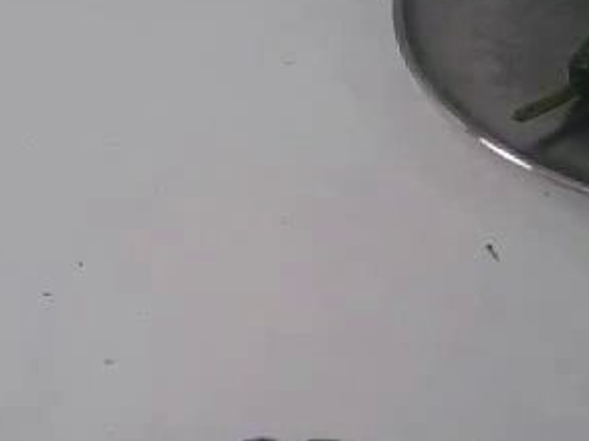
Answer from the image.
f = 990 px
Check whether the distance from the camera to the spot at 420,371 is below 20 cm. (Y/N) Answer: N
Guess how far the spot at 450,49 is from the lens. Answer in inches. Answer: Close to 14.7 in.
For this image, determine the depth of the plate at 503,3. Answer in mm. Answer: 397 mm from the camera.
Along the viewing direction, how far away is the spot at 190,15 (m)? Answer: The spot at 190,15 sits about 0.424 m away.
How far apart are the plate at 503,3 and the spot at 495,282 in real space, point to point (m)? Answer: I'd say 0.150 m.
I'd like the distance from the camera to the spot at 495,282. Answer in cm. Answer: That's 29.1 cm.
